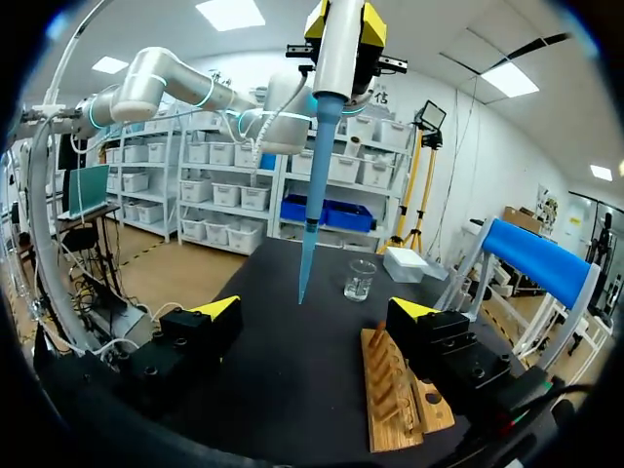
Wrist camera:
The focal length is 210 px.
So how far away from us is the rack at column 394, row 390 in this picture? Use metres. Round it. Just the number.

0.2

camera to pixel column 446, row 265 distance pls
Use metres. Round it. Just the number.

2.5

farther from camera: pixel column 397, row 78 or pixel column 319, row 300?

pixel column 397, row 78

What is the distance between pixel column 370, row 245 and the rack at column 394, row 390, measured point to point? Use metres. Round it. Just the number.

2.2

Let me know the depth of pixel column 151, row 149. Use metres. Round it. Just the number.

1.8

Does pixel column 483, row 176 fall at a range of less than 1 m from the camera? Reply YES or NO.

NO

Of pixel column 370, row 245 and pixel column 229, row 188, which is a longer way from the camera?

pixel column 370, row 245

